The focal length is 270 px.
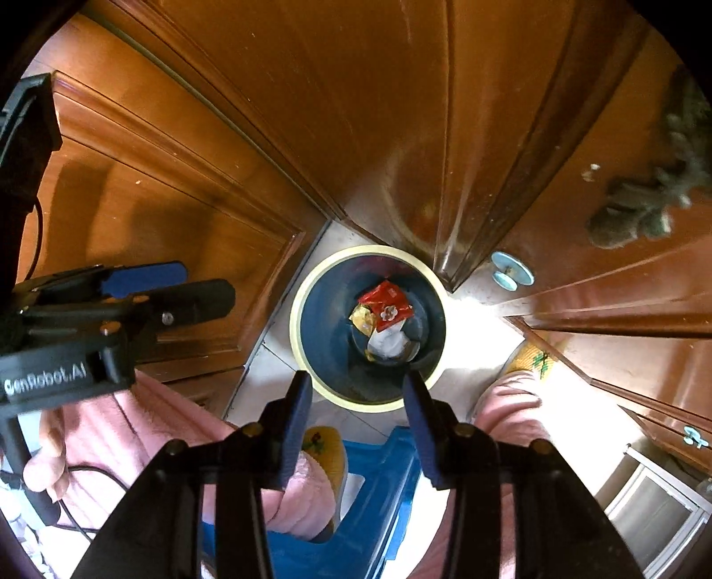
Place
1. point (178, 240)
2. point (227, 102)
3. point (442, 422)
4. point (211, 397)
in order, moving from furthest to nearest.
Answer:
1. point (211, 397)
2. point (178, 240)
3. point (227, 102)
4. point (442, 422)

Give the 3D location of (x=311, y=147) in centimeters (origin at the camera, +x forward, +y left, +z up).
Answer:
(21.4, 4.2, 14.3)

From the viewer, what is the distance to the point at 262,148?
29.6cm

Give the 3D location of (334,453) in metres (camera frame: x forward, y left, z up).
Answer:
(0.408, 0.038, -0.245)

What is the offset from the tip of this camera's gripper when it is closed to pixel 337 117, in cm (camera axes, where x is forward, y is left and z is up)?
(0.7, 1.3, 15.1)

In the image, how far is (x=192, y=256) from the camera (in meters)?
0.32

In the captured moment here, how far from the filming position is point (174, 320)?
0.284 feet

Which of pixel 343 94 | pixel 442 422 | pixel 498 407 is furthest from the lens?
pixel 498 407

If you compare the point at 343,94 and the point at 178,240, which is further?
the point at 178,240

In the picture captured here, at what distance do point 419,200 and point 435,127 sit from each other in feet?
0.32

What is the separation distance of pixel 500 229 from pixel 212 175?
1.023 ft

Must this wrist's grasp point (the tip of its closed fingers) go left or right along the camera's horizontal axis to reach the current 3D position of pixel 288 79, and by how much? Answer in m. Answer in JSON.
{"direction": "left", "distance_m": 0.041}

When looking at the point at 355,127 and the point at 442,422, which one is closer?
the point at 442,422

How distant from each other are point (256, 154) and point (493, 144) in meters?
0.33

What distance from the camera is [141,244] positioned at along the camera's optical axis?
0.23 metres

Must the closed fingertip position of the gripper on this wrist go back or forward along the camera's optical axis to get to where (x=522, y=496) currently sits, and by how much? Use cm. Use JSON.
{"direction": "back", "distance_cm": 7.8}

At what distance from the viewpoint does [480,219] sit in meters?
0.15

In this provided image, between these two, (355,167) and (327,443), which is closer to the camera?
(355,167)

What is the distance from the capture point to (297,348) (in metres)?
0.40

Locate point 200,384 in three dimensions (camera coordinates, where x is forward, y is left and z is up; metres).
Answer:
(0.482, 0.325, -0.161)

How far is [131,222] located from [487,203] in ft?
1.05

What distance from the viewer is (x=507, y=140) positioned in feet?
0.25

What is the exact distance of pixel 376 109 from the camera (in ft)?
0.35

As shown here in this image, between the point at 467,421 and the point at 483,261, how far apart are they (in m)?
0.49

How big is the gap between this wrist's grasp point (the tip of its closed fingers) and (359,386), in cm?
34.4

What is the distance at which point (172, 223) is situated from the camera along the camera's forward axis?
25.8 centimetres

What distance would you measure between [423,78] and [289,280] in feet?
1.83
